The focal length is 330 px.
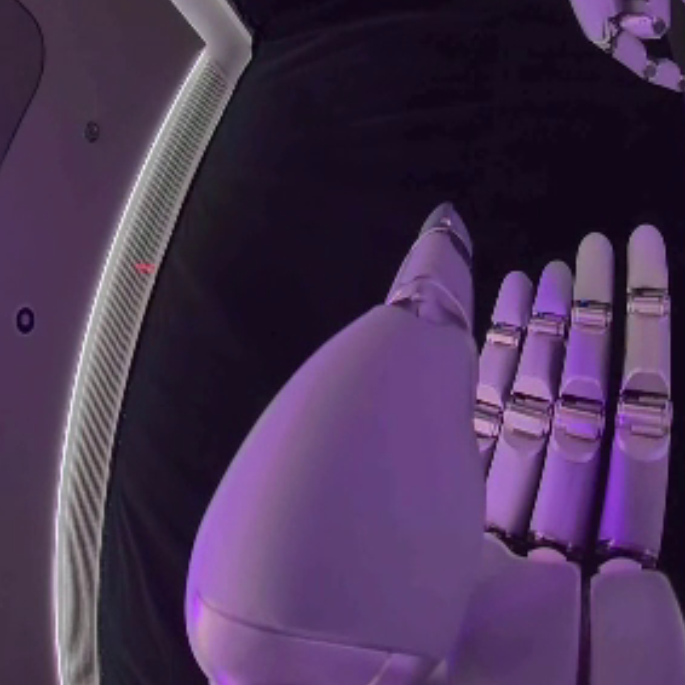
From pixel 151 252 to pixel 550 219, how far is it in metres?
1.315

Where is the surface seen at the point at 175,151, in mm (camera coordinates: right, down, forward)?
(-723, -626, 1228)

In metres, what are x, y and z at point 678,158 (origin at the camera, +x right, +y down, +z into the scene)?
(0.676, -0.316, 0.399)

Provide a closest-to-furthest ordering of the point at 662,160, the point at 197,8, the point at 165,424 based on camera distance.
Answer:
the point at 662,160 → the point at 165,424 → the point at 197,8

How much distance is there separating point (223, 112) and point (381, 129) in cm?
94.5

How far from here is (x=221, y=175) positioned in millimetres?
1176

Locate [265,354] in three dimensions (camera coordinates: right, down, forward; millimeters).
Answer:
(-191, 23, 810)

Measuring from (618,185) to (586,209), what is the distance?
89 millimetres

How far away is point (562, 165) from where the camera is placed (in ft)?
1.770

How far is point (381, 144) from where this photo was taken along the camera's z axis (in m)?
0.805

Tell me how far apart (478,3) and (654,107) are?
639 millimetres

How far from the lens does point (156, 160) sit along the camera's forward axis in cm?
117.7

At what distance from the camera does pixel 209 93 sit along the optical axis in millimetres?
1318

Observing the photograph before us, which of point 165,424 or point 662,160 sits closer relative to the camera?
point 662,160

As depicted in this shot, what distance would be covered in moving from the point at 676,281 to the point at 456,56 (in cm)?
74.8

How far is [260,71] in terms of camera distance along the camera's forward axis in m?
1.323

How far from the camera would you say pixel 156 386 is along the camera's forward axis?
1.026m

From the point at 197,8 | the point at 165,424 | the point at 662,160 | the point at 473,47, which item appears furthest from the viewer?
the point at 197,8

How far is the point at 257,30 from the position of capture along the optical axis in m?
1.437

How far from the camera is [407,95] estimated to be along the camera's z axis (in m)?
0.812

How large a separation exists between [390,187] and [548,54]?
52.6 centimetres

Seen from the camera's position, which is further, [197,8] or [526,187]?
[197,8]

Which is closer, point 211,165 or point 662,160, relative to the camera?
point 662,160
